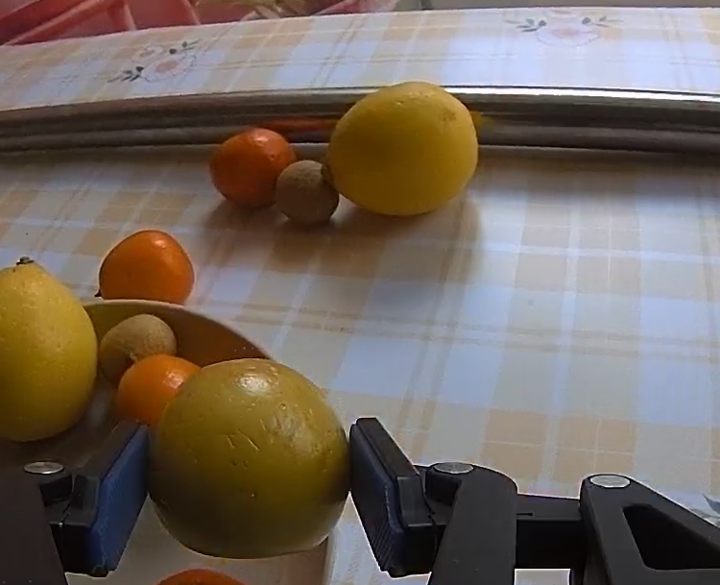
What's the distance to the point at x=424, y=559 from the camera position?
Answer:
roughly 9.5 centimeters
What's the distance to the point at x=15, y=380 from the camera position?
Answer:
roughly 21.8 centimeters
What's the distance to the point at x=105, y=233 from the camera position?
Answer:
roughly 34.4 centimeters
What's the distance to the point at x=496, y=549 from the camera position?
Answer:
roughly 7.8 centimeters
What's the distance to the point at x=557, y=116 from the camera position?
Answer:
roughly 30.9 centimeters
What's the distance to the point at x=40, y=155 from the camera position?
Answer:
roughly 41.6 centimeters
